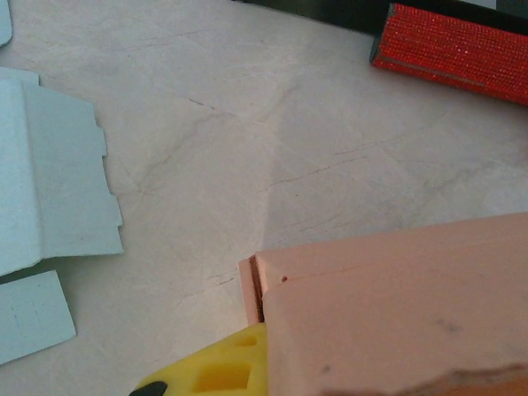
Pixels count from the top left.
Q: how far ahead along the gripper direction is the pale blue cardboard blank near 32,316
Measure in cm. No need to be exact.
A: 6 centimeters
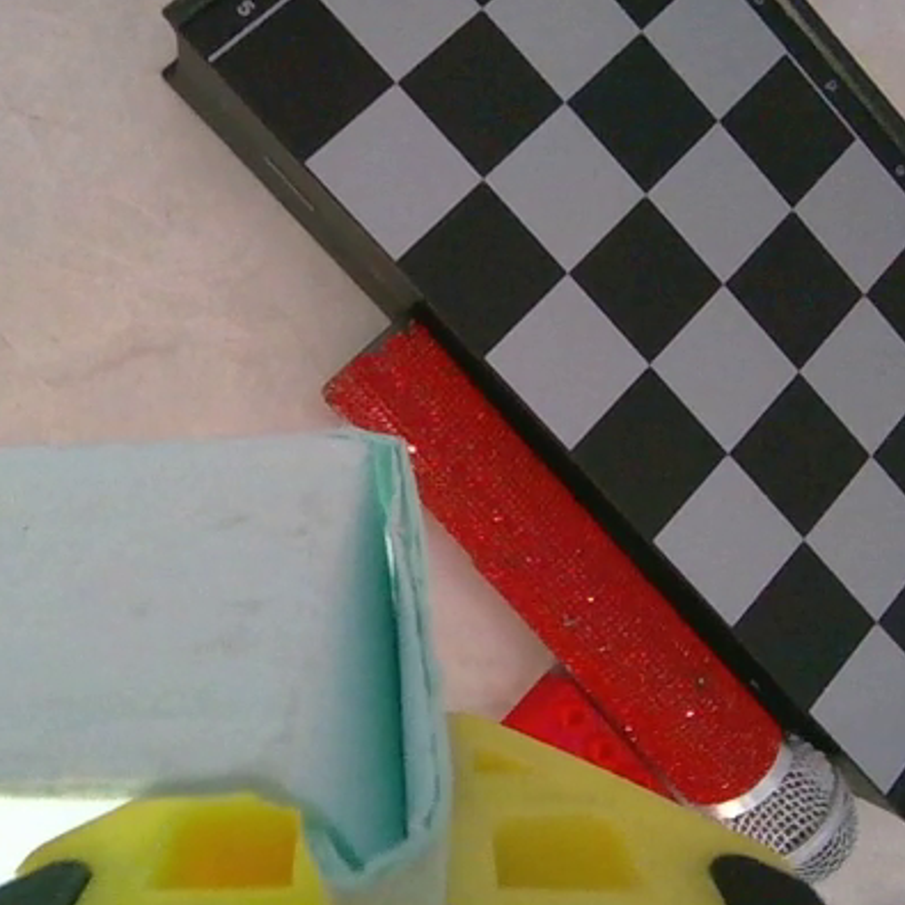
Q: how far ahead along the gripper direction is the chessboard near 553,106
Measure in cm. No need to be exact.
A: 24 centimeters
